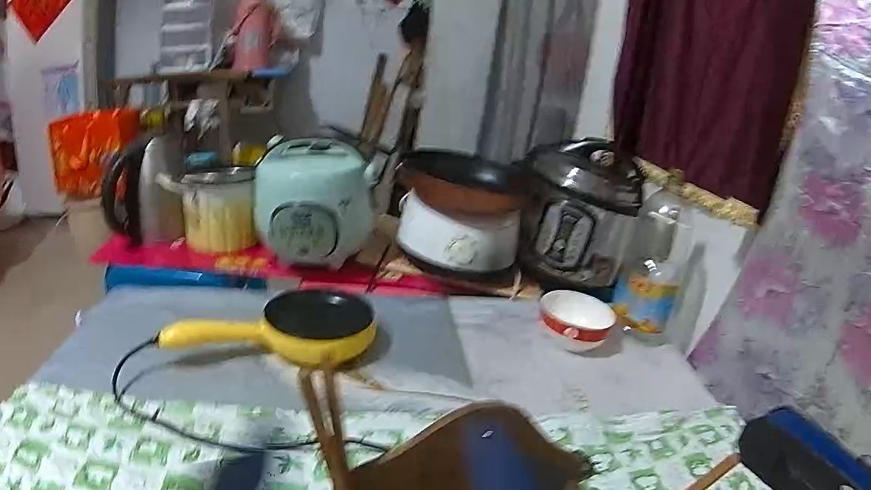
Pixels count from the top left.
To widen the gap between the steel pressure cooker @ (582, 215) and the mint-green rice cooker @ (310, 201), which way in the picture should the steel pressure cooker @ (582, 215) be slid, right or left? Right
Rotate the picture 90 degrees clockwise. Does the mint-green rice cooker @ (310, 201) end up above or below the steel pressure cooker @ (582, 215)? Above
